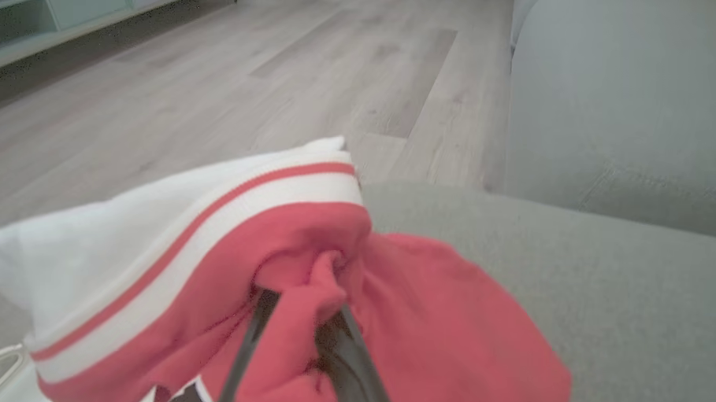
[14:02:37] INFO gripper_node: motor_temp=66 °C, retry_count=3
How far does the spot at pixel (133, 154) lie from the point of view of this shot?

3.5 ft

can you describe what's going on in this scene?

a gripper is pinching a piece of red and white fabric, which looks like a garment, over a grey surface. behind it there's a pale wood-look floor, with something grey and padded on the right and part of a light-coloured piece of furniture at the top left.

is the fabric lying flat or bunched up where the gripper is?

bunched up

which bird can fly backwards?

hummingbirds can fly backwards.

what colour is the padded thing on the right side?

grey

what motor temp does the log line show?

66 °C

What's the z-distance of the wood floor seen at (112, 105) from the camera?

4.4 ft

Looking from the camera, how much further away is the spot at pixel (172, 81) than the spot at pixel (709, 285)?

4.1 ft

